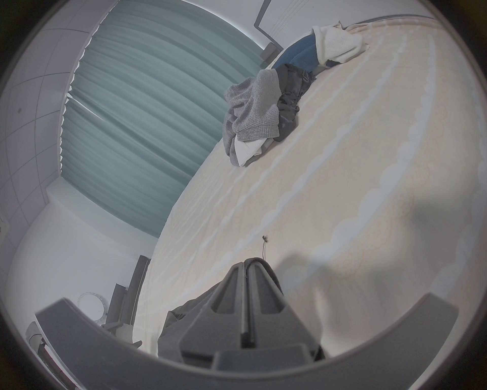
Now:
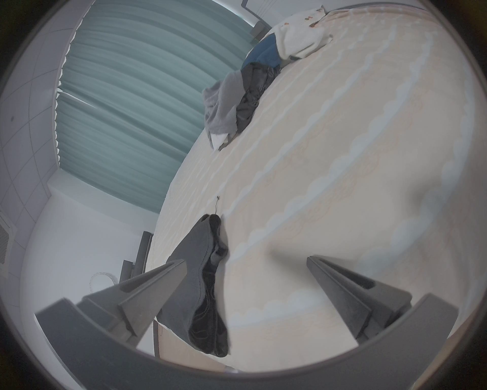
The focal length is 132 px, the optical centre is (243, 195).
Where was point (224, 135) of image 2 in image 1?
[261, 141]
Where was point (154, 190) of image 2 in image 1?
[154, 213]
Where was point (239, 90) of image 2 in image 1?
[276, 89]
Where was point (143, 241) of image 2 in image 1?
[139, 266]
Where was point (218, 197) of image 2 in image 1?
[264, 238]
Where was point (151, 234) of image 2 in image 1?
[147, 260]
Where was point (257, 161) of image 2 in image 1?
[354, 172]
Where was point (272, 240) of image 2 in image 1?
out of view
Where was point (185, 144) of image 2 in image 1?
[191, 166]
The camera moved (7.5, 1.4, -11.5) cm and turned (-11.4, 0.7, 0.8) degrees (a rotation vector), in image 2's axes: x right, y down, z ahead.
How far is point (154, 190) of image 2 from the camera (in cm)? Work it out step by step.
Match in image 1: (154, 213)
Lens distortion: too large to triangulate
Estimated depth ≈ 205.4 cm
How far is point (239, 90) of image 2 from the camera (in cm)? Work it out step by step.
Match in image 1: (276, 89)
Lens distortion: too large to triangulate
Estimated depth ≈ 30.2 cm
